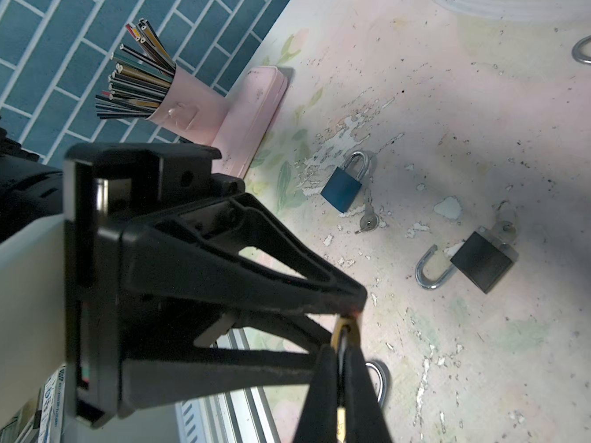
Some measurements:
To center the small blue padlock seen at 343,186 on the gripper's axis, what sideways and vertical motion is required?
0.010m right / 0.048m down
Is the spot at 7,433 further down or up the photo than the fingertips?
down
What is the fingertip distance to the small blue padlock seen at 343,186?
0.221m
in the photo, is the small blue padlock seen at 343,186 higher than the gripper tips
yes
